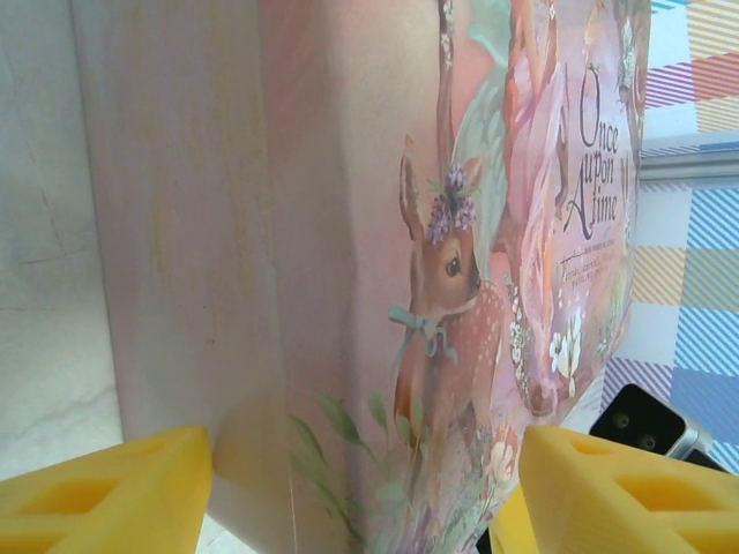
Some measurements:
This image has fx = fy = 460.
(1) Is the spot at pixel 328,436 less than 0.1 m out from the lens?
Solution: yes
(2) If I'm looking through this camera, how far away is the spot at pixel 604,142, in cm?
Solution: The camera is separated from the spot at pixel 604,142 by 16.1 cm.
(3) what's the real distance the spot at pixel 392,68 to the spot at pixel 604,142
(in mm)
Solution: Taking depth into account, the spot at pixel 392,68 and the spot at pixel 604,142 are 129 mm apart.
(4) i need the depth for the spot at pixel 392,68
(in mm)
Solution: From the viewpoint of this photo, the spot at pixel 392,68 is 64 mm away.
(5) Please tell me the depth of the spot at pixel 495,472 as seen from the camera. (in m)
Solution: Along the camera's viewing axis, the spot at pixel 495,472 is 0.107 m out.
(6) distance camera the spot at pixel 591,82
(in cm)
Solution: Seen from the camera, the spot at pixel 591,82 lies at a depth of 14.2 cm.
